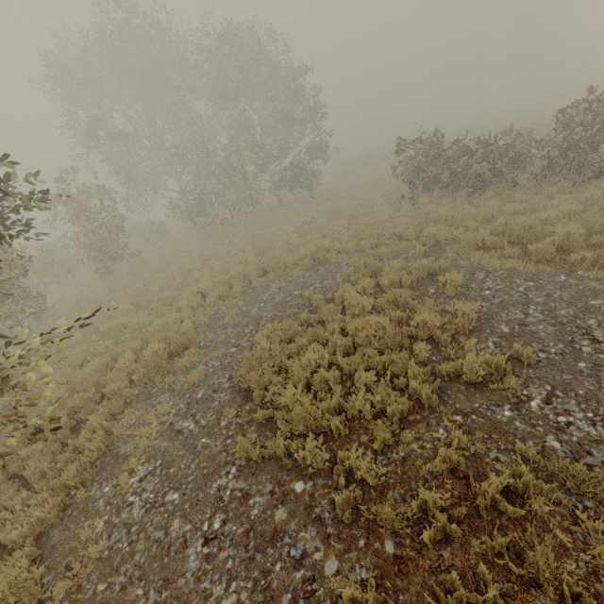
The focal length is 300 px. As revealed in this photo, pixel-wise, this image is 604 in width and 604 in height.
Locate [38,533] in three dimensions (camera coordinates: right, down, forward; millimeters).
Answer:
(-4418, 3881, 5059)

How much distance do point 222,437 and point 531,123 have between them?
3394cm

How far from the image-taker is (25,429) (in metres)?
7.17

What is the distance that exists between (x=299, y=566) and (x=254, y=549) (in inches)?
26.6

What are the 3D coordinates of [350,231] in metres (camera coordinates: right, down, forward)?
(2.40, -3.46, 14.88)

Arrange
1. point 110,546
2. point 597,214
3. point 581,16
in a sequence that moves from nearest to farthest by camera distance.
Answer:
1. point 110,546
2. point 597,214
3. point 581,16

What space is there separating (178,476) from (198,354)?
390 cm

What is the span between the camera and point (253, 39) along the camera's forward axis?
1912 cm

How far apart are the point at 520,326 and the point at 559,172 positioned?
11445 mm

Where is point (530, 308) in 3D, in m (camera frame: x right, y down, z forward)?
(5.29, 0.14, 6.98)

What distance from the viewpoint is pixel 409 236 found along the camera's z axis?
12.4 meters

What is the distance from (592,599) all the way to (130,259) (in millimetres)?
26217

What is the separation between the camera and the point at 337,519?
412 cm

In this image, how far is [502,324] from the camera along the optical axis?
22.1 ft

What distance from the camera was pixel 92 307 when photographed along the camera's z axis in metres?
14.2

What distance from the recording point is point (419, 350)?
6.25m

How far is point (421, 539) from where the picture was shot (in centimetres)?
370

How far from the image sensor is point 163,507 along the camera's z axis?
4914 millimetres

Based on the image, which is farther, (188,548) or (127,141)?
(127,141)

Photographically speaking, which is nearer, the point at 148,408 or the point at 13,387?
the point at 13,387

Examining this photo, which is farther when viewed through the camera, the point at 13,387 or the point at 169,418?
the point at 169,418

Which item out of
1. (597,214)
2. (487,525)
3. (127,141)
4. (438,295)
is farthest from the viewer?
(127,141)

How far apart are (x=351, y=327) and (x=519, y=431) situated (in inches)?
144
